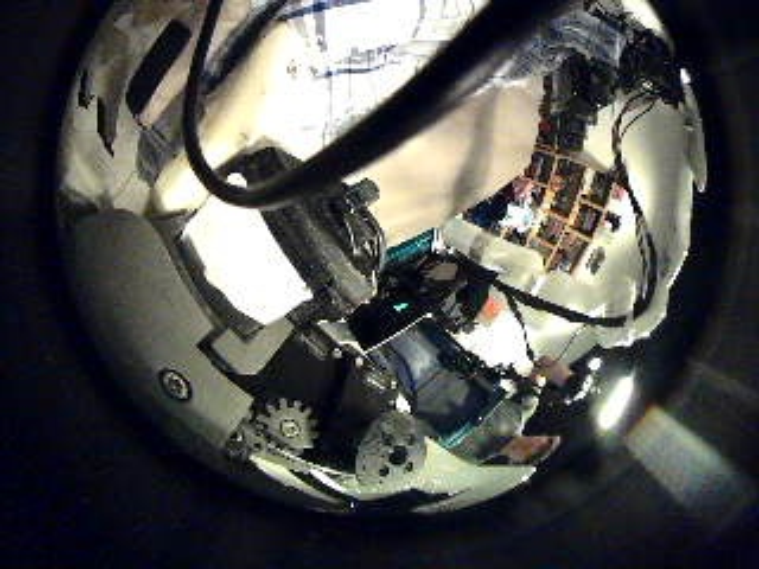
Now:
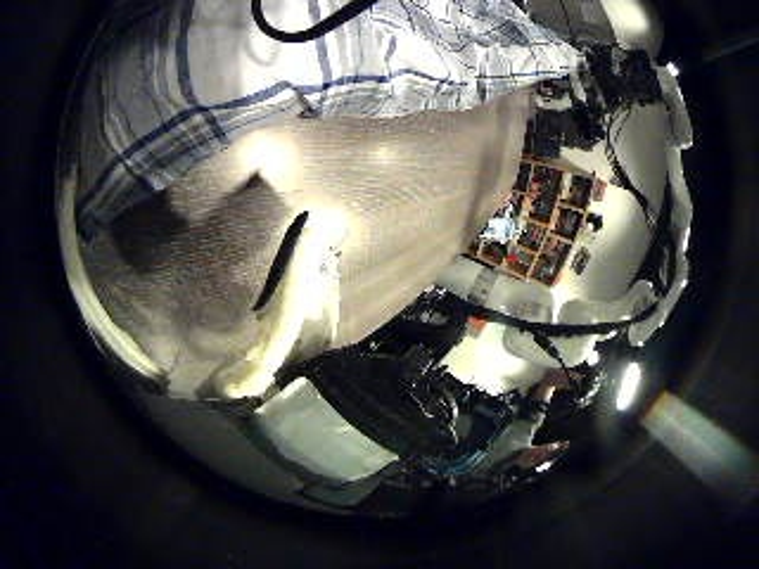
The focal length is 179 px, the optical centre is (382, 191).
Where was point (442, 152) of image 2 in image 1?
[437, 131]
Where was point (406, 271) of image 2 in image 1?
[409, 204]
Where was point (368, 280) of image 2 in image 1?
[391, 199]
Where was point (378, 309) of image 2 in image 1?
[396, 225]
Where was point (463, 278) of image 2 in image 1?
[465, 237]
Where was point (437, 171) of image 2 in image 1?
[434, 142]
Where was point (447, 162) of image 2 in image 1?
[441, 137]
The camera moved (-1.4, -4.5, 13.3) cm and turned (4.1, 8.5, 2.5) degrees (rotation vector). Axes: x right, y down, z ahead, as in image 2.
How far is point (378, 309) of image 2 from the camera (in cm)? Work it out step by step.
Same point in image 1: (396, 225)
Lens distortion: too large to triangulate
Depth by eye ≈ 16.9 cm
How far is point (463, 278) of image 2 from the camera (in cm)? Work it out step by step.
Same point in image 1: (465, 237)
Lens distortion: too large to triangulate
Depth by eye ≈ 36.9 cm
